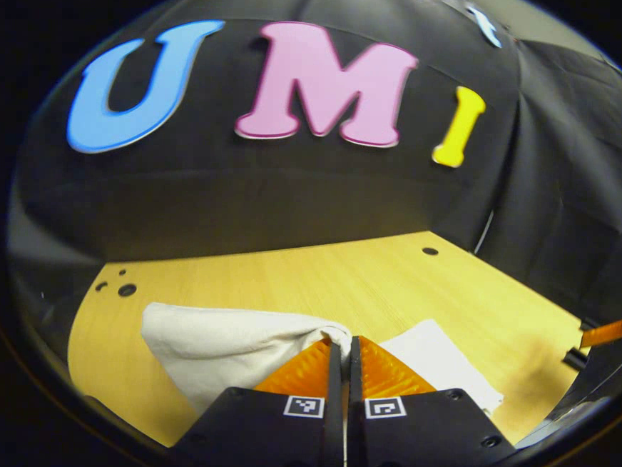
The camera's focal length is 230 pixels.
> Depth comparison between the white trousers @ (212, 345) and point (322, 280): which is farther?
It's point (322, 280).
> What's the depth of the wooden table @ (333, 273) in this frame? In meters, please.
The camera is 0.507 meters from the wooden table @ (333, 273).
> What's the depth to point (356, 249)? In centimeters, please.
The camera is 61.3 centimeters from point (356, 249).
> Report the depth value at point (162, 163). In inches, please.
It's roughly 13.1 inches from the lens.
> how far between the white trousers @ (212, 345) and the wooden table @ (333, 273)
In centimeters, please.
37.6 centimeters
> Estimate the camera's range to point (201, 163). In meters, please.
I'd estimate 0.366 meters.
